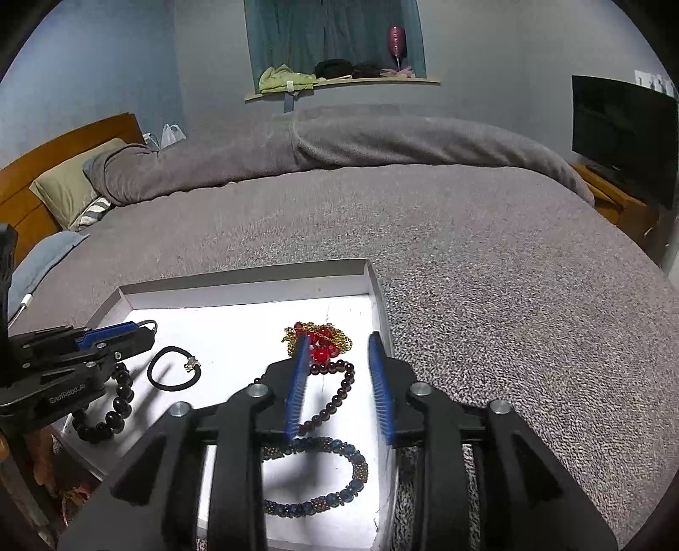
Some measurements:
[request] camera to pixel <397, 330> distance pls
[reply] Roughly 7.2 inches
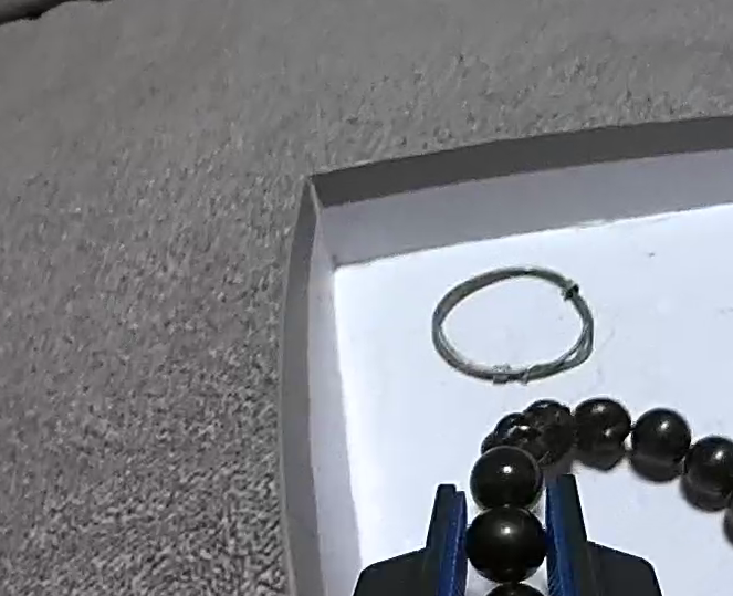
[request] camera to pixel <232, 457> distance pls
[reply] Roughly 7.1 inches
